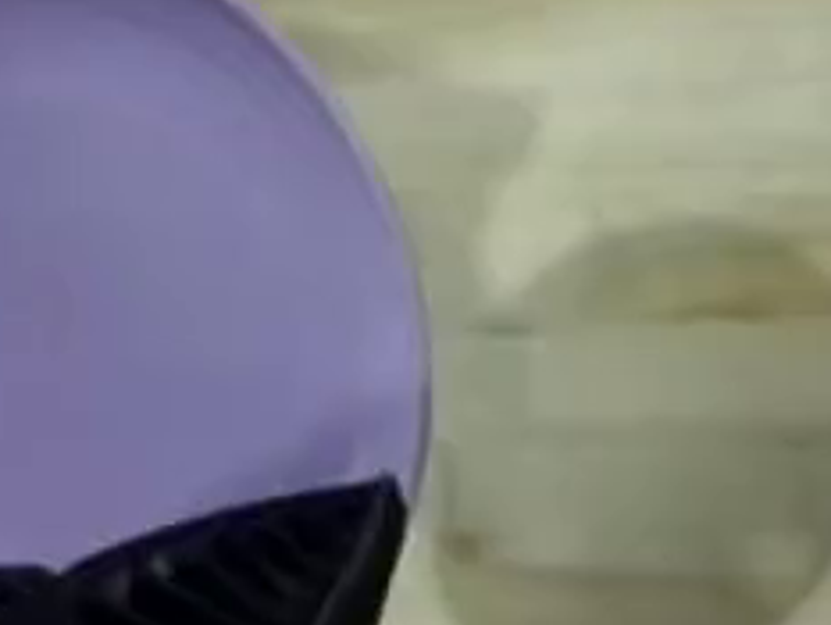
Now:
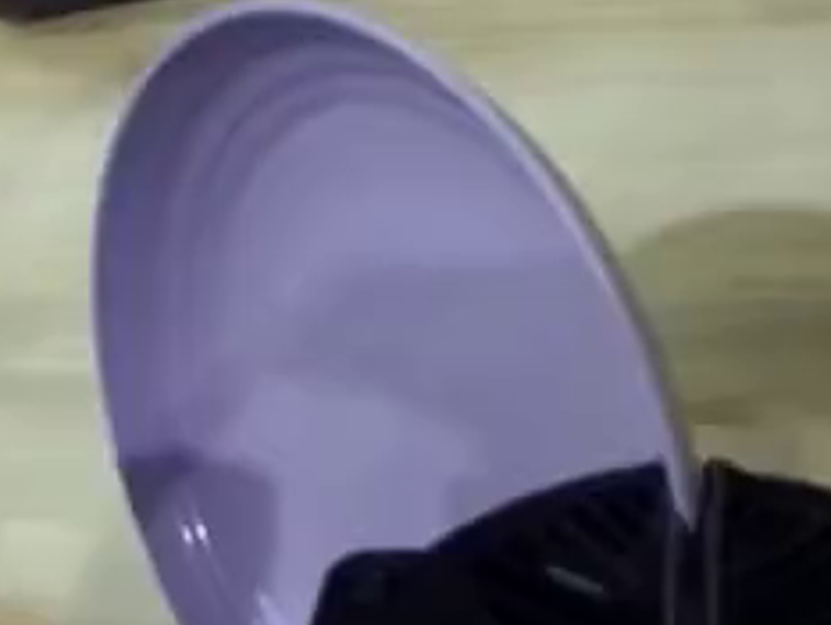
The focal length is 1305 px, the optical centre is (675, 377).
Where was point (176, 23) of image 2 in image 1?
[241, 2]
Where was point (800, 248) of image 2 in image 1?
[799, 167]
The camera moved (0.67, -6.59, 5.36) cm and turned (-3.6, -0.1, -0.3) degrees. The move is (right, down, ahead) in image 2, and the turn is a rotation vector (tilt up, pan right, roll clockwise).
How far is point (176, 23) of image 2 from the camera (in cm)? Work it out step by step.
Match in image 1: (241, 2)
Lens distortion: small
With the camera's turn undone = (241, 2) rotated by (3.6, 0.1, 0.3) degrees = (237, -91)
Disparity in y = -91 - 23 = -114 px
Pixels from centre = -91 - 377 = -468 px
Depth = (focal length * move down - pixels from centre * move ahead) / disparity = (1305 * (-6.59) - (-468) * 5.36) / (-114) = (-8599.95 - (-2508.48)) / (-114) = -6091.47 / (-114) = 53.4 cm
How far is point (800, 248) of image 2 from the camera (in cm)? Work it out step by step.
Match in image 1: (799, 167)
Lens distortion: small
With the camera's turn undone = (799, 167) rotated by (3.6, 0.1, 0.3) degrees = (804, 83)
Disparity in y = 83 - 248 = -165 px
Pixels from centre = 83 - 377 = -294 px
Depth = (focal length * move down - pixels from centre * move ahead) / disparity = (1305 * (-6.59) - (-294) * 5.36) / (-165) = (-8599.95 - (-1575.84)) / (-165) = -7024.11 / (-165) = 42.6 cm
